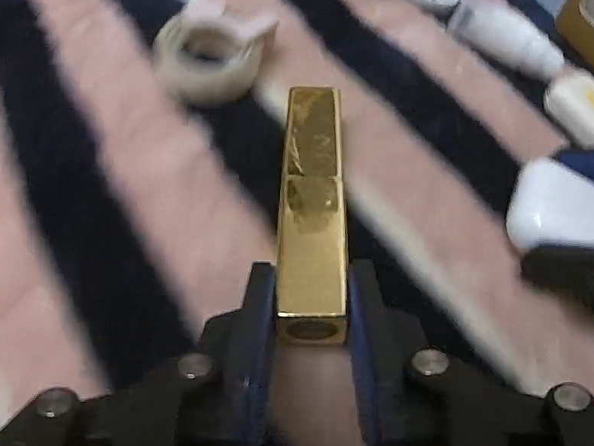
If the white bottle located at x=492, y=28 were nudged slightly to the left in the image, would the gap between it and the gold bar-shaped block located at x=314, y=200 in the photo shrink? Yes.
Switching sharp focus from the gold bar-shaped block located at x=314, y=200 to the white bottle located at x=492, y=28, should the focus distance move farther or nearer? Farther.
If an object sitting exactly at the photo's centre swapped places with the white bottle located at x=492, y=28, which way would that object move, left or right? Right.
